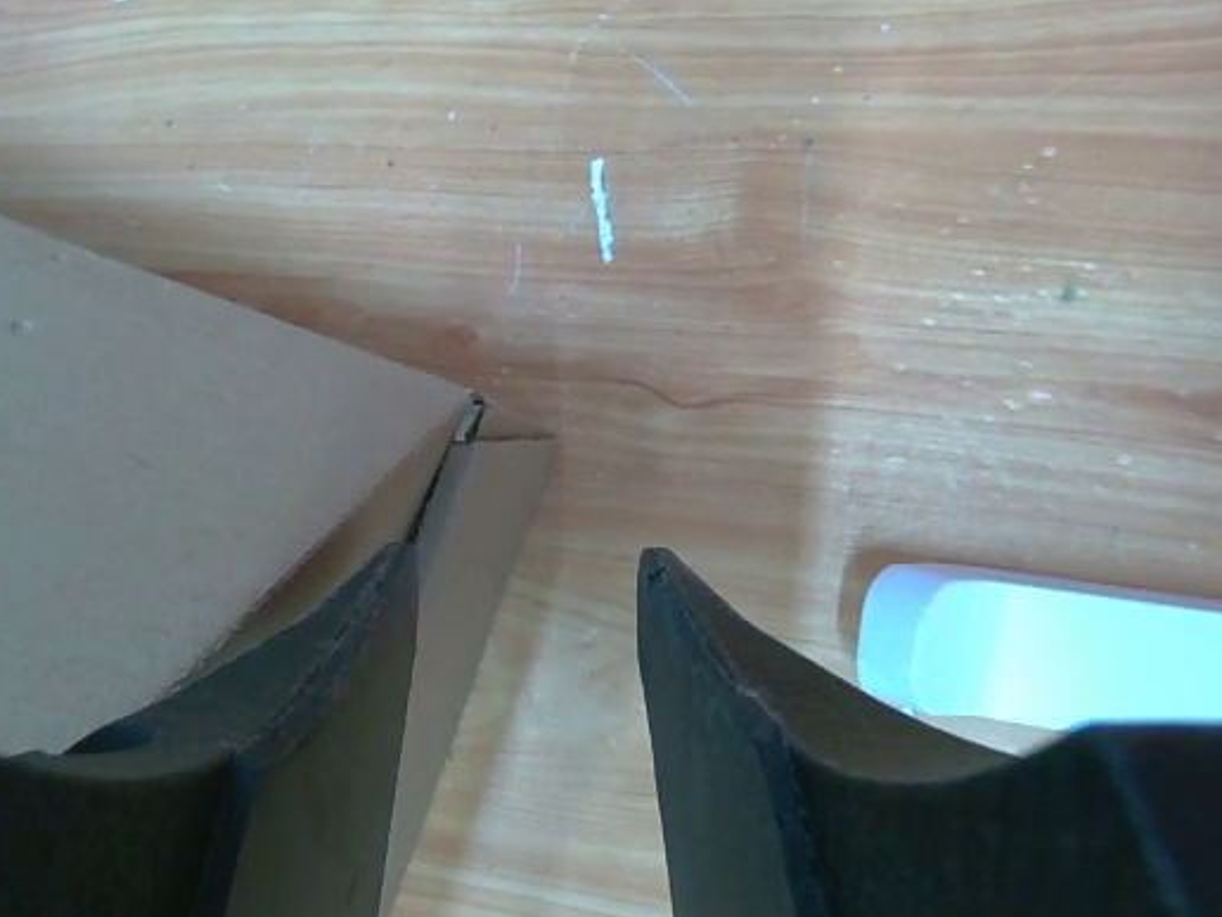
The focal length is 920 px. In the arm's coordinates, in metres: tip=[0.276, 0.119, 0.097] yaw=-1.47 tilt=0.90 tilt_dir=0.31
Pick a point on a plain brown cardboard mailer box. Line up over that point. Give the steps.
Plain brown cardboard mailer box: at (74, 475)
Where the gripper would land: (594, 524)
Offset right in the image ~ -0.065 m
Offset up in the image ~ 0.015 m
Image right, in the arm's axes = (cos(yaw), sin(yaw)) = (cos(-1.47), sin(-1.47)) = (0.101, -0.995)
Image up, in the arm's axes = (-sin(yaw), cos(yaw)) = (0.995, 0.101)
Move = offset right * image right + offset up * image up = -0.065 * (0.101, -0.995) + 0.015 * (0.995, 0.101) = (0.008, 0.066) m
Target = tip + move = (0.276, 0.119) + (0.008, 0.066) = (0.284, 0.185) m
Distance to move = sqrt(0.008**2 + 0.066**2) = 0.066 m
Lined up before the move (within 0.02 m)? 0.066 >= 0.02, so no
